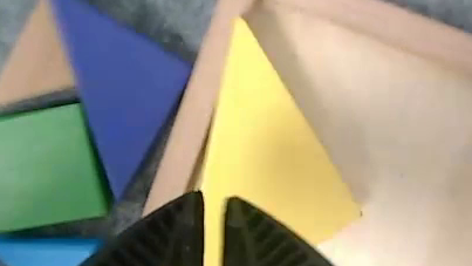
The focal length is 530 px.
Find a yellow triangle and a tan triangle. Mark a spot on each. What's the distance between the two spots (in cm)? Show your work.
Yellow triangle: at (269, 150), depth ≈ 16.0 cm
Tan triangle: at (34, 62), depth ≈ 16.9 cm
Offset in the image plane ≈ 7.9 cm
Depth offset = 16.9 - 16.0 = 0.9 cm
Distance = sqrt(offset in the image plane^2 + depth offset^2) = sqrt(7.9^2 + 0.9^2) = 8.0 cm
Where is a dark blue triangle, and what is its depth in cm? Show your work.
Pixel: (116, 86)
Opposite edges: (78, 91), (178, 58)
Size in pixels = sqrt((178 - 78)^2 + (91 - 58)^2) = 105 px
Physical size ≈ 3.2 cm
Depth = focal length * physical size / size in pixels = 530 * 3.2 / 105 = 16.2 cm
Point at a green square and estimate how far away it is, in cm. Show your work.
Pixel: (39, 164)
Opposite edges: (24, 111), (54, 224)
Size in pixels = sqrt((54 - 24)^2 + (224 - 111)^2) = 117 px
Physical size ≈ 3.6 cm
Depth = focal length * physical size / size in pixels = 530 * 3.6 / 117 = 16.3 cm
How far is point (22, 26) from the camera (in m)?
0.176
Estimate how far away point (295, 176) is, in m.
0.160
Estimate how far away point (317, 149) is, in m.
0.159
